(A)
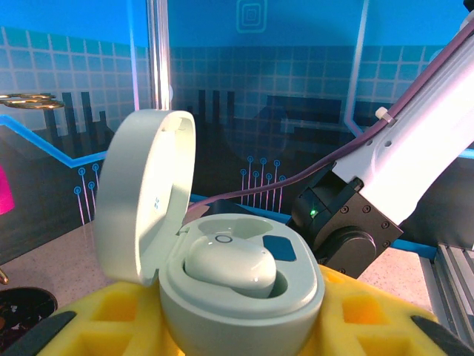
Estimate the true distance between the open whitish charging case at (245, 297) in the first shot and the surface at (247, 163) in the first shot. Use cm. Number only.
72.7
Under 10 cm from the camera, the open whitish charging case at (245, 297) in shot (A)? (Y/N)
Y
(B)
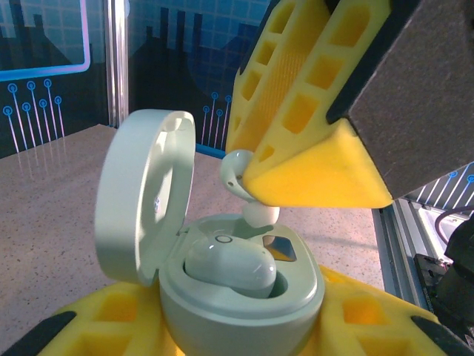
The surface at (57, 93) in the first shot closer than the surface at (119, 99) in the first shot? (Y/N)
Y
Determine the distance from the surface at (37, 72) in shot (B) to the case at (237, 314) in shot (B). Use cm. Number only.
68.9
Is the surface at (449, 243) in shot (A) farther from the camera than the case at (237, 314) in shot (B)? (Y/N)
Y
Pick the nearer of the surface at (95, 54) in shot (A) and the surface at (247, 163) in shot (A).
surface at (95, 54) in shot (A)
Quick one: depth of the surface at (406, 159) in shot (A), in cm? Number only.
21.2
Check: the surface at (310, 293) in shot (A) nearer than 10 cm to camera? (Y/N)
Y
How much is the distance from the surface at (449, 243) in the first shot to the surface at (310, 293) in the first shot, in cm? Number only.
73.6
